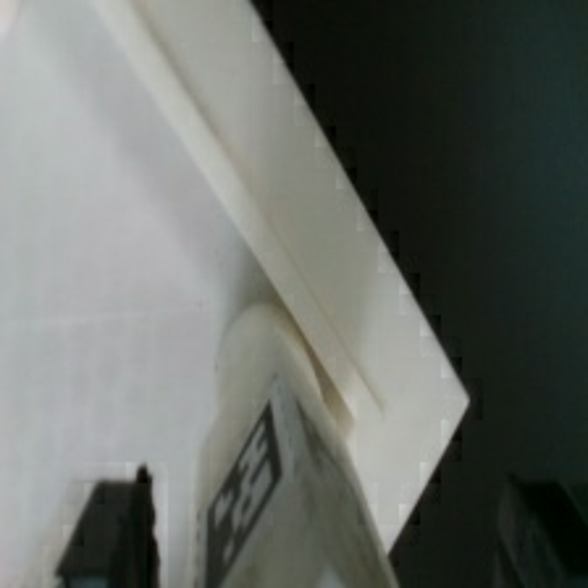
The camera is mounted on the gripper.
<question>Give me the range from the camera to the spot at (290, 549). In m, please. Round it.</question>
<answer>From the lens, the spot at (290, 549) is about 0.07 meters away.</answer>
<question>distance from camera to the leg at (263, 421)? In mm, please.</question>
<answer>The leg at (263, 421) appears at a camera distance of 95 millimeters.</answer>
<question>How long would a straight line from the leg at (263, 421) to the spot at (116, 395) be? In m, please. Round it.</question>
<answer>Taking depth into account, the leg at (263, 421) and the spot at (116, 395) are 0.07 meters apart.</answer>
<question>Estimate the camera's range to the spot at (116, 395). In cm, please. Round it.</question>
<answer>The spot at (116, 395) has a depth from the camera of 14 centimeters.</answer>
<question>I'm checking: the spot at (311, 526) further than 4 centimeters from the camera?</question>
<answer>Yep.</answer>
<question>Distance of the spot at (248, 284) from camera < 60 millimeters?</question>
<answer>Nope.</answer>
